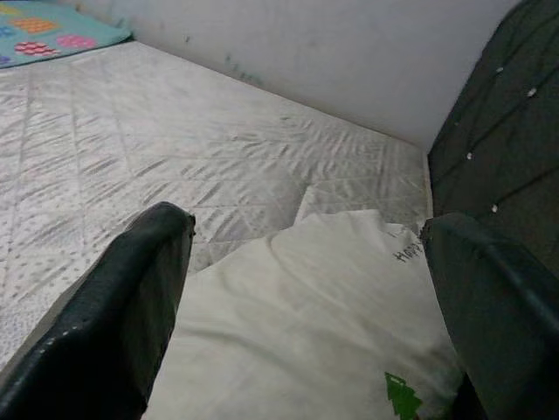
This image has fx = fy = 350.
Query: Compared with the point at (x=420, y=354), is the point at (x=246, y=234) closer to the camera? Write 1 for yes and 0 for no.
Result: 0
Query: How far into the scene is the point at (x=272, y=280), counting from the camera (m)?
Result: Around 0.370 metres.
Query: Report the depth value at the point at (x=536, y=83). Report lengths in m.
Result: Roughly 0.637 metres from the viewpoint.
